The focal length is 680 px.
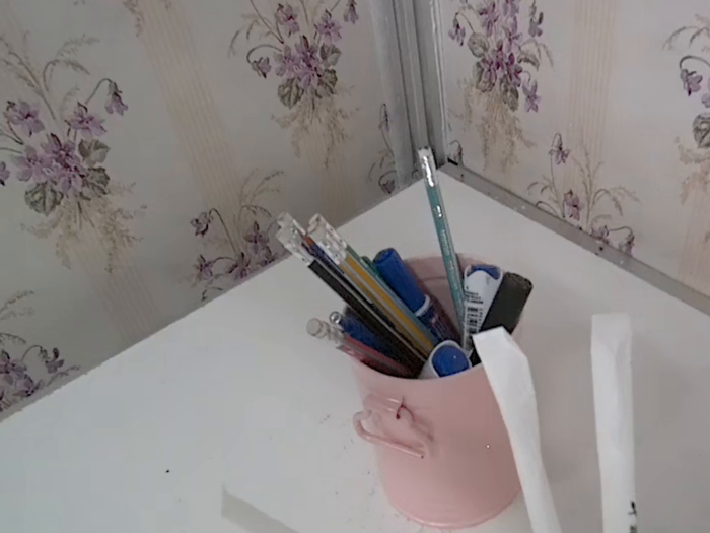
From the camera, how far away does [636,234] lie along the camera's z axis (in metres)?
0.546

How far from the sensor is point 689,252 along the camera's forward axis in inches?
19.99

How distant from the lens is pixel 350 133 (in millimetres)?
703

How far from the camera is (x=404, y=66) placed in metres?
0.684

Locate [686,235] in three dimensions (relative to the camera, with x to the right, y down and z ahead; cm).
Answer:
(25.7, -2.3, 50.5)

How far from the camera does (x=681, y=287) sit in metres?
0.516

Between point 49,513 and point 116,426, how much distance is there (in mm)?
68

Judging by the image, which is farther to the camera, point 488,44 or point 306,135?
point 306,135

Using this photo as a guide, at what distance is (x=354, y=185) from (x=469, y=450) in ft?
1.401

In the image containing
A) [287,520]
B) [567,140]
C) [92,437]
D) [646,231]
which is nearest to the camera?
[287,520]

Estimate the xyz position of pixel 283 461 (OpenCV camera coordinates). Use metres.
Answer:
(-0.043, 0.118, 0.436)

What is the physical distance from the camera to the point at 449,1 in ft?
2.095

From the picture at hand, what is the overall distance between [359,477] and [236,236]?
0.314 meters

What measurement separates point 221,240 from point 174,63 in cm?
14.5

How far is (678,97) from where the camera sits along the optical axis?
47.6 cm

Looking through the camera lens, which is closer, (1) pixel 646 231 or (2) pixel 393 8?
(1) pixel 646 231

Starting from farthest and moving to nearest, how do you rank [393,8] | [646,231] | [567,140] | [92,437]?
[393,8], [567,140], [646,231], [92,437]

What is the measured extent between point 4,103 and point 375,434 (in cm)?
36.1

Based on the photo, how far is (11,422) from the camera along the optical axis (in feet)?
1.686

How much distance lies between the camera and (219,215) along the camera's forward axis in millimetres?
655

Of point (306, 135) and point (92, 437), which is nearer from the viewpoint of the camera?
point (92, 437)

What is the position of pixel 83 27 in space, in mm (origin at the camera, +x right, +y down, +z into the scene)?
(-185, -151, 548)

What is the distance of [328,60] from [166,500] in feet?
1.297
